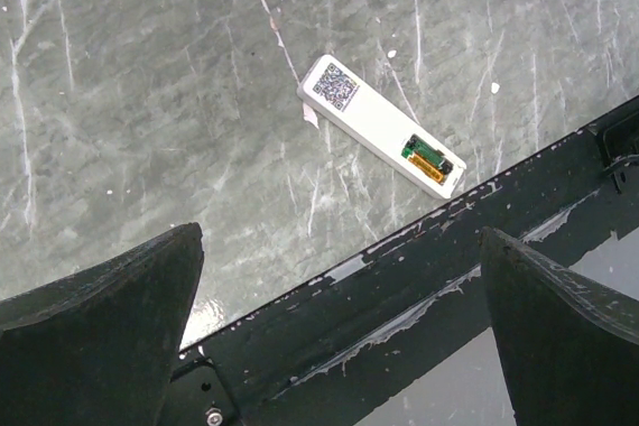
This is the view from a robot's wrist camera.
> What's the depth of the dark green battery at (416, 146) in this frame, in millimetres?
382
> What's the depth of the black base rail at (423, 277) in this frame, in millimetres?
404
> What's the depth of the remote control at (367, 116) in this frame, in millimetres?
363
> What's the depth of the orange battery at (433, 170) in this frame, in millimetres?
389
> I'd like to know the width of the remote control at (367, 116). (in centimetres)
4
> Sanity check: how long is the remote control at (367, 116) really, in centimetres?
15
